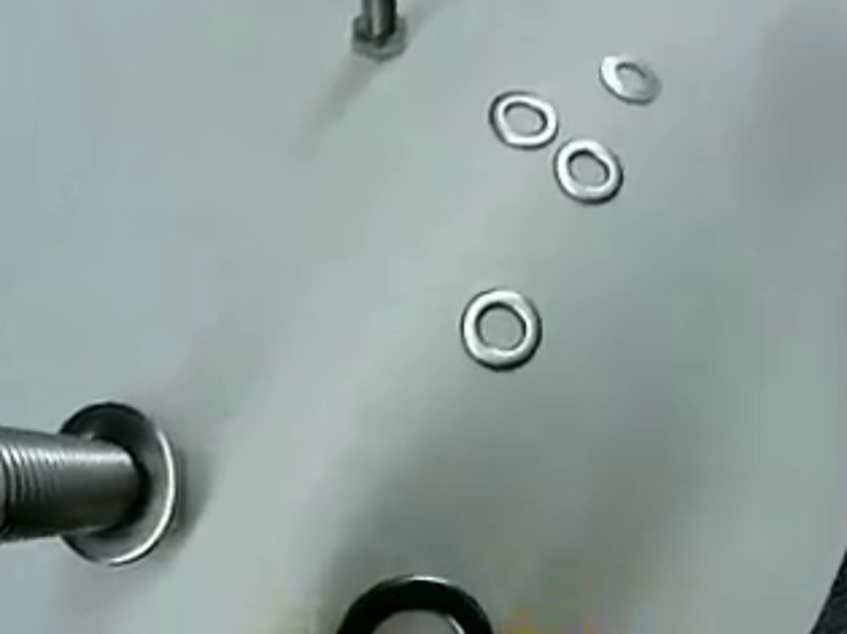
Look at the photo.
Operator: Please work out how wide the washer at 492,354 is. In mm, please.
Robot: roughly 19 mm
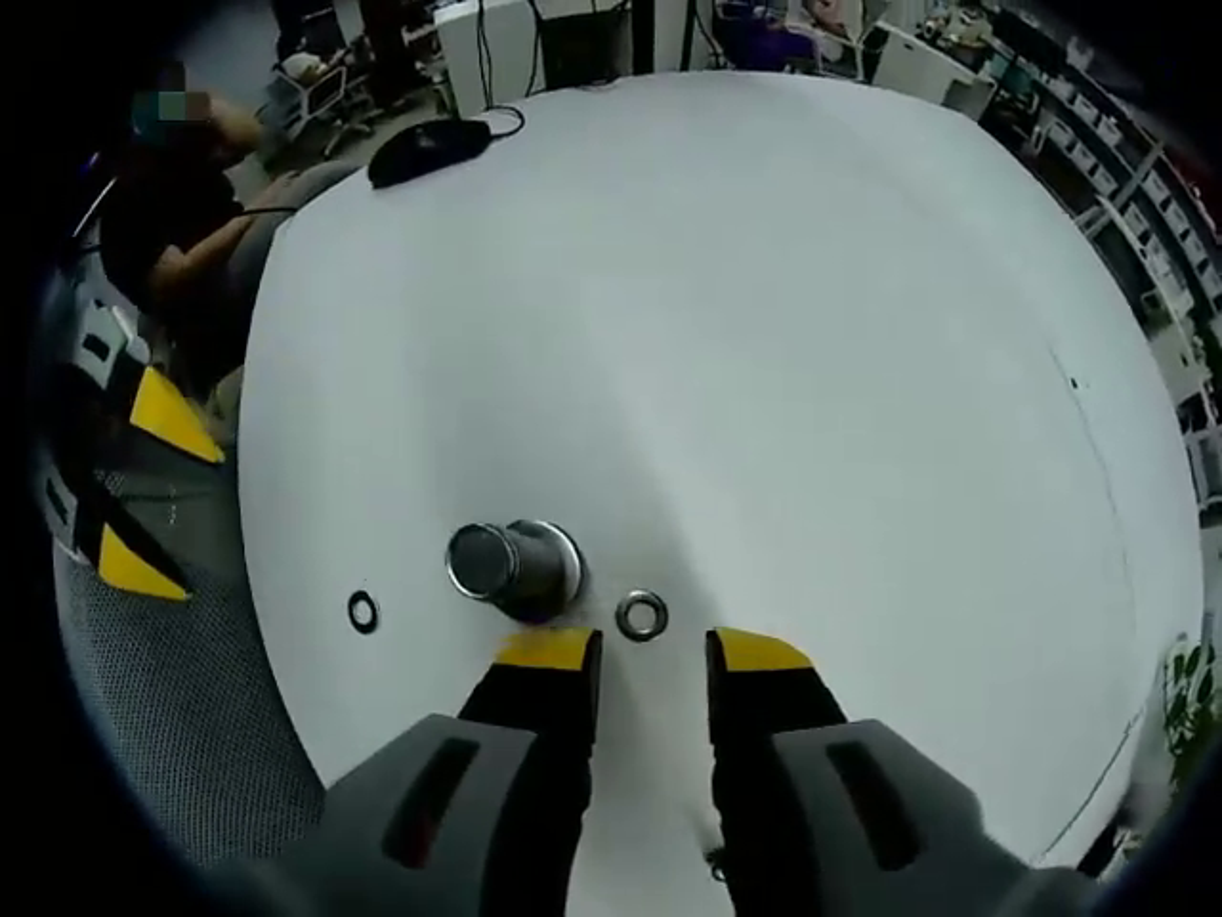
Operator: Please work out how wide the small washer at 638,597 is. In mm, please.
Robot: roughly 20 mm
